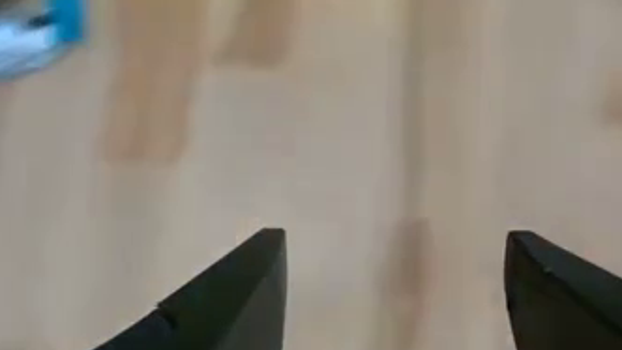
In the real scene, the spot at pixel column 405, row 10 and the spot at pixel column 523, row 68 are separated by 6.0 cm, point to point.
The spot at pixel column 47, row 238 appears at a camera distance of 28.0 cm.
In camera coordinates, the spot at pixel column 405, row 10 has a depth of 27.9 cm.
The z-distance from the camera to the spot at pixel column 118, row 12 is 29.2 cm.
